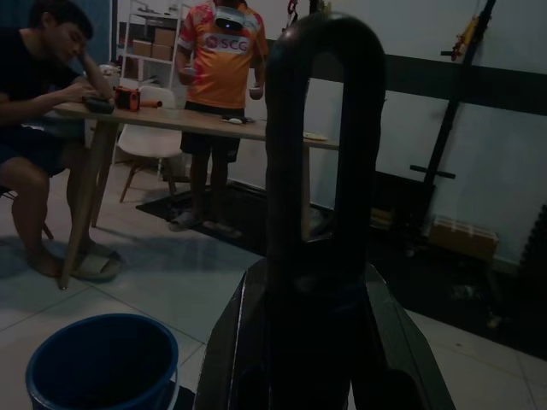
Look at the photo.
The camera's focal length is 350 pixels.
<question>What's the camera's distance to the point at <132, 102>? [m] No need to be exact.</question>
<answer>Its depth is about 1.37 m.</answer>
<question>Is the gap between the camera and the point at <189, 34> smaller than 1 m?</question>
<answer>No</answer>
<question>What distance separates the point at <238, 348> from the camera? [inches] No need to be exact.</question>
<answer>Somewhere near 3 in.</answer>
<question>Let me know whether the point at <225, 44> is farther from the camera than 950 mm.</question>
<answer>Yes</answer>
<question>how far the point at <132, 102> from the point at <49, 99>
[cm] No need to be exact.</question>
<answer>Straight line: 30 cm.</answer>
